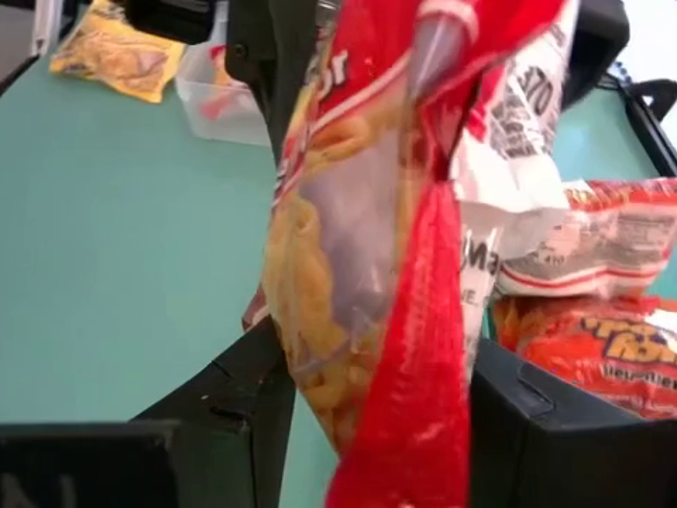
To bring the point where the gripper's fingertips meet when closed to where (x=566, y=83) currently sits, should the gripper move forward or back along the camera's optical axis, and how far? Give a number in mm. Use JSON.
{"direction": "forward", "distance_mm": 75}

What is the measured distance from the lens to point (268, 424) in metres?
0.067

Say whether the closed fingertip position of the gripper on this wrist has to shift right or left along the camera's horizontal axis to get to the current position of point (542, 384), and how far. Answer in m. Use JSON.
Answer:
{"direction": "right", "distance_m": 0.024}

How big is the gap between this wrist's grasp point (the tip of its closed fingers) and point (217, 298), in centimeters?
26.3

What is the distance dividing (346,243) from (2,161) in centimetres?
47.2

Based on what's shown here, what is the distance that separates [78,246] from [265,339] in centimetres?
34.3

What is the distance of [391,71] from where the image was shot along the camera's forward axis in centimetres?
6.3

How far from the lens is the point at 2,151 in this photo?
0.420 metres

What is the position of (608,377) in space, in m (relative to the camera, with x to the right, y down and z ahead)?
(0.145, 0.066, 0.251)

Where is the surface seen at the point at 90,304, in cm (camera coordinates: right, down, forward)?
(-18.3, 3.7, 33.3)

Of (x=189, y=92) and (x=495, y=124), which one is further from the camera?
(x=189, y=92)

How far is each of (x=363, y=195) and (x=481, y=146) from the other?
0.060ft

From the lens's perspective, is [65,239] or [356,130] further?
[65,239]

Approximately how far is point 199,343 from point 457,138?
0.299 m

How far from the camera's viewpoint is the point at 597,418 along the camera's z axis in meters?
0.061

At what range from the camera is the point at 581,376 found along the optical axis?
0.259 meters

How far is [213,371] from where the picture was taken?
72mm

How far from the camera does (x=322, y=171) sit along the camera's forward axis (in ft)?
0.228

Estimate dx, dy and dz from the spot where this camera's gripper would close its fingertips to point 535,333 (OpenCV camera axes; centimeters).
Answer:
(11.6, 3.1, 18.3)

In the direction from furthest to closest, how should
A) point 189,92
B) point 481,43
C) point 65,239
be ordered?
point 189,92 → point 65,239 → point 481,43

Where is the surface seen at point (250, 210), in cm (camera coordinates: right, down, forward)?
(-8.0, -3.9, 41.8)

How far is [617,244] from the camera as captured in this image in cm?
31.0

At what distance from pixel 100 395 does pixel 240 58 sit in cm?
23.7

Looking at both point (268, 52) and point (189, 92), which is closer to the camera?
point (268, 52)

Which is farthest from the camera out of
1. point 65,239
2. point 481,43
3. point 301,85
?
point 65,239

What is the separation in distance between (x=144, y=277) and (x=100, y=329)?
0.170 feet

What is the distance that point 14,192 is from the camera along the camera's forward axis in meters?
0.390
